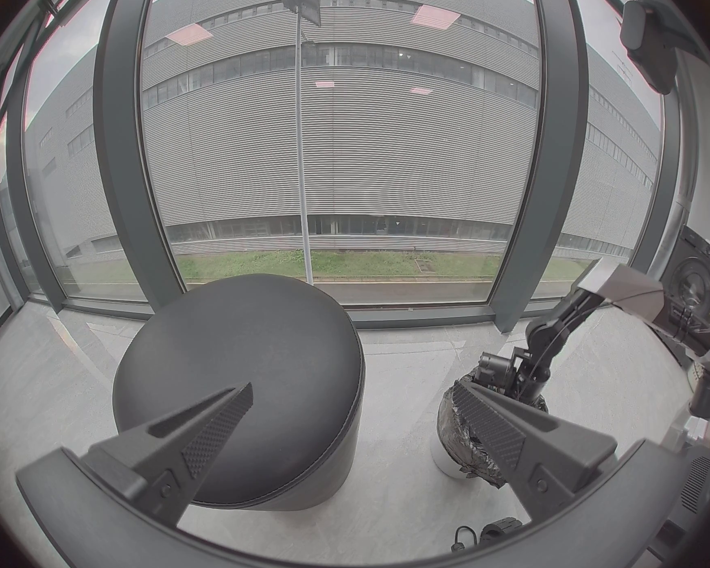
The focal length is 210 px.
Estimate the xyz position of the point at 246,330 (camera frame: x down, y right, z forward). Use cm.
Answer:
(5.2, -12.1, 21.7)

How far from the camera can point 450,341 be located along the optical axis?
780 millimetres

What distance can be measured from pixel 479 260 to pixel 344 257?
538 millimetres

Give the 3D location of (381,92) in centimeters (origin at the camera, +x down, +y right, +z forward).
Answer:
(-52.3, 7.3, 45.3)

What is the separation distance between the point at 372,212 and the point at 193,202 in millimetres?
611

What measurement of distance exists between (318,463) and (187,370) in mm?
154

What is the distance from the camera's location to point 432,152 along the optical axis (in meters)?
0.553

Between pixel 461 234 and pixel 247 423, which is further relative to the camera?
pixel 461 234

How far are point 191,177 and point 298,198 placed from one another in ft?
1.228

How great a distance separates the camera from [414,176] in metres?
0.594

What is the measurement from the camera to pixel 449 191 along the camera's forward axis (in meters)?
0.623

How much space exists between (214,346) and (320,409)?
13.2cm

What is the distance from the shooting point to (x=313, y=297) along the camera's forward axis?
0.889 feet

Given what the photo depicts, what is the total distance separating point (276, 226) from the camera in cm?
66.0

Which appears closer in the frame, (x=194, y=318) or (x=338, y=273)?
(x=194, y=318)

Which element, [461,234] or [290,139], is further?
[461,234]

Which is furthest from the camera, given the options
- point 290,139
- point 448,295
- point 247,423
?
point 448,295

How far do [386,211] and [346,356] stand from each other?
0.556 metres

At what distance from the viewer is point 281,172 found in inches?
22.23

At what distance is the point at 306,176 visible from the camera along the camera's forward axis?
1.983 ft

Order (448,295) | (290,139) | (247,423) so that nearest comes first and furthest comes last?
(247,423), (290,139), (448,295)

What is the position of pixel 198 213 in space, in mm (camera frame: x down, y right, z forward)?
(-244, -537, 601)

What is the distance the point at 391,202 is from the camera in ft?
2.101
